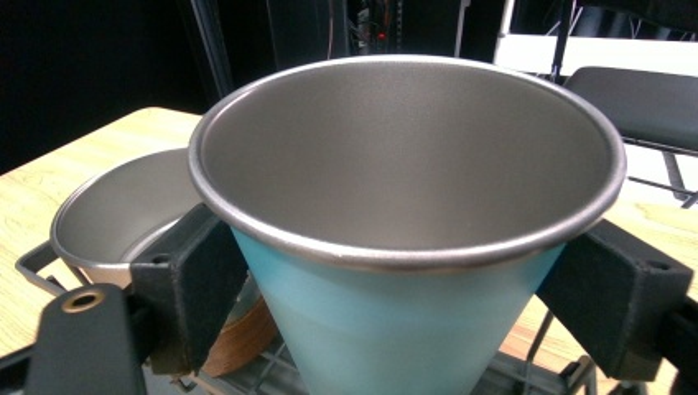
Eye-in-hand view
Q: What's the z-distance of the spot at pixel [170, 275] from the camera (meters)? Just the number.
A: 0.064
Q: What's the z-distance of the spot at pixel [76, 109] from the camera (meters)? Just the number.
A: 1.032
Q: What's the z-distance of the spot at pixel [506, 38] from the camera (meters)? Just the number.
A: 1.489
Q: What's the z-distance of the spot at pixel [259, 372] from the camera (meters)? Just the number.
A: 0.168
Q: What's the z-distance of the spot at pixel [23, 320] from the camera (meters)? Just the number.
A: 0.253
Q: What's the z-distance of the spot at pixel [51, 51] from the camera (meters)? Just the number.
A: 0.947
